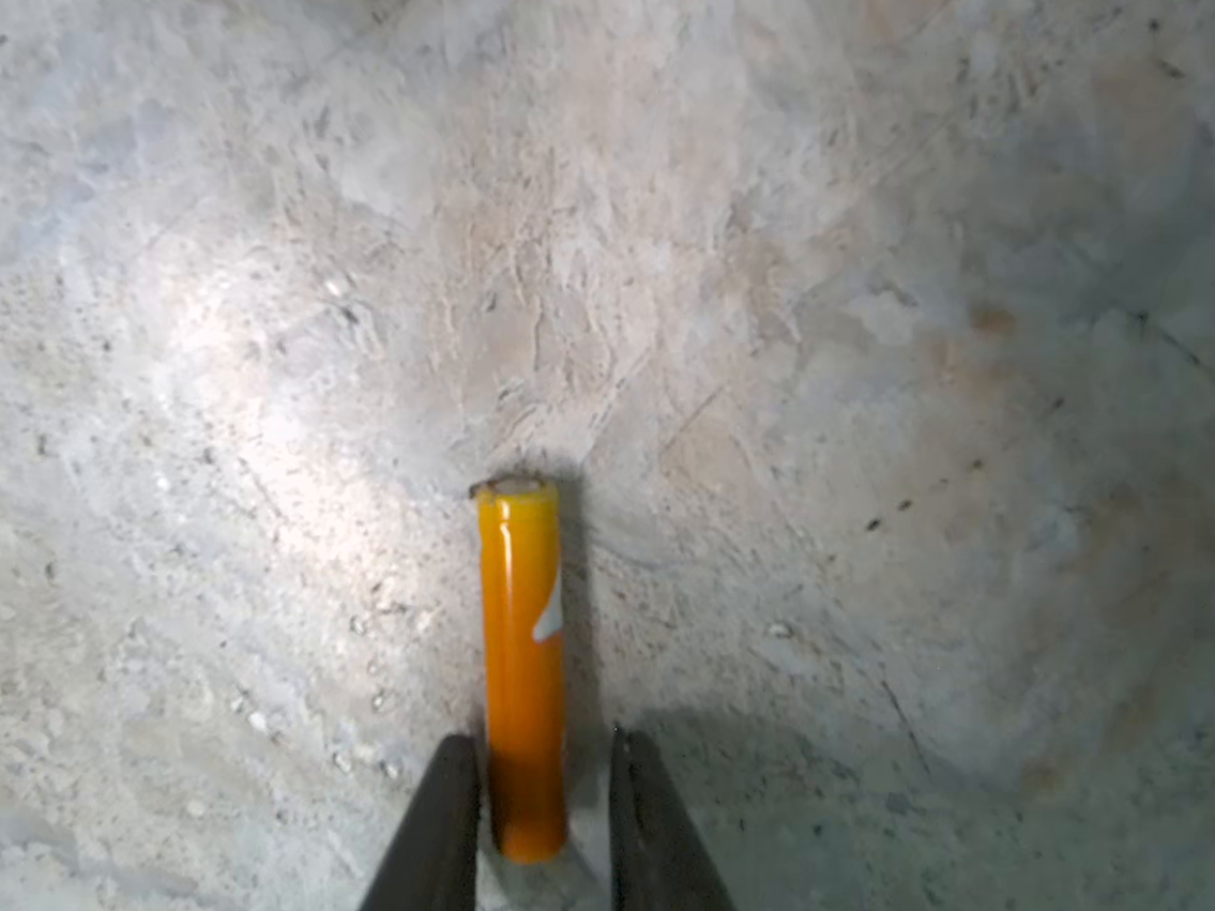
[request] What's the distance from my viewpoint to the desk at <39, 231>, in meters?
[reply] Approx. 0.100 meters
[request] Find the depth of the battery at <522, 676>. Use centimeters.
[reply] Approx. 8.9 centimeters
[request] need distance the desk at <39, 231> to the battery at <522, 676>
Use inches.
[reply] Approx. 3.4 inches
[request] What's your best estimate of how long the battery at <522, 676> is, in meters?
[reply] Approx. 0.046 meters
